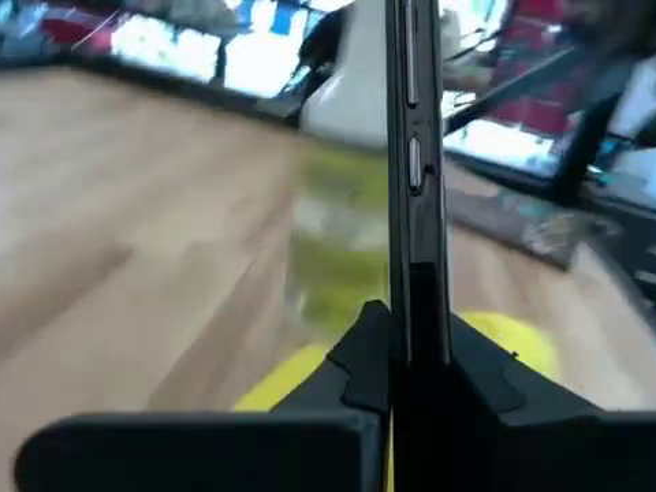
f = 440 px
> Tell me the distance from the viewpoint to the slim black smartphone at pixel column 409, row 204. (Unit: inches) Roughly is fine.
3 inches
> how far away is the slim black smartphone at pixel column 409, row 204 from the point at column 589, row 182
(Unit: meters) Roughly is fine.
0.60 meters
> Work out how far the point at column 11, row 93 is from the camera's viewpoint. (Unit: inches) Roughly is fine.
20 inches
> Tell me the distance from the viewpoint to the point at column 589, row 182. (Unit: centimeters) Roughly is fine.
57 centimeters
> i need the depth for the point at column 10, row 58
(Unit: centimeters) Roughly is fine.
60 centimeters
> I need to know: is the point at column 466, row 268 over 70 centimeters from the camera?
No
